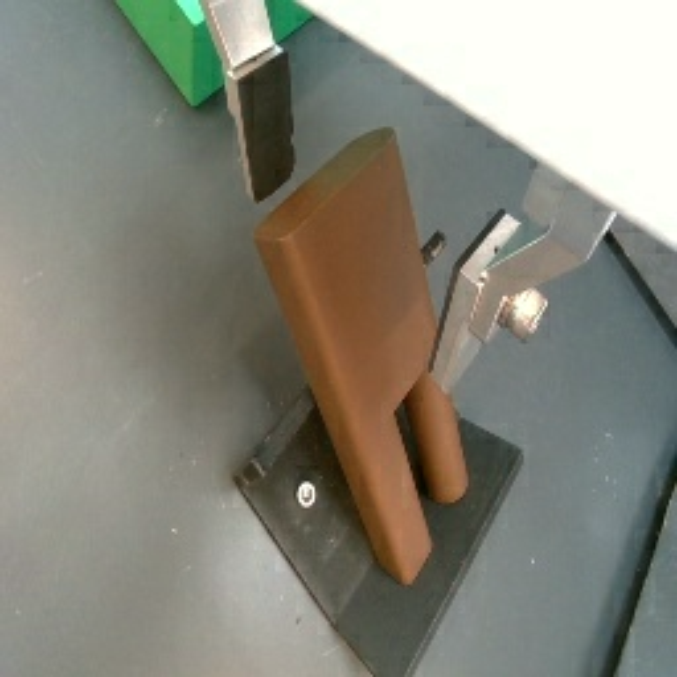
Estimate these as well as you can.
Say the depth of pixel 194,514. In millimeters, please. No need to be exact. Tell me briefly.
=> About 204 mm.
Going by depth from the camera, is pixel 244,27 the nearer one relative to pixel 368,458? Yes or no?
=> Yes
What's the camera depth reading for pixel 72,575, in millimeters? No need to be exact. Tell me briefly.
=> 183 mm or so.
What's the distance from my viewpoint to pixel 300,112, in millimeters? No need to be exact. Tell me briefly.
=> 279 mm or so.
